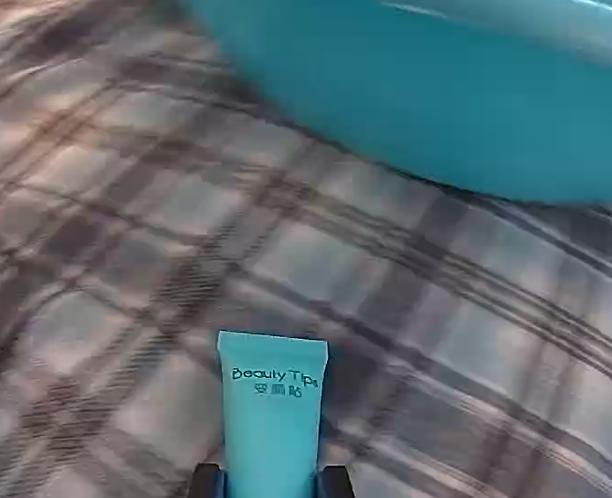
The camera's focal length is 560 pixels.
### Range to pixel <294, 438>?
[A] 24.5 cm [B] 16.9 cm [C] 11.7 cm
C

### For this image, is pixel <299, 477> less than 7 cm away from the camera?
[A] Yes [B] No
B

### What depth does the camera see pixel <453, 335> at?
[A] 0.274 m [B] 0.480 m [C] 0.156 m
C

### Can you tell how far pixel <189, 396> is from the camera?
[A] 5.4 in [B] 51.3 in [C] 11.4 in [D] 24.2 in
A

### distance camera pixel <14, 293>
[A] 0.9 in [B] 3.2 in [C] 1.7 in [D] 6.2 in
D

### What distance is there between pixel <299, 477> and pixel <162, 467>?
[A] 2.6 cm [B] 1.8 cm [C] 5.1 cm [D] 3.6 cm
D

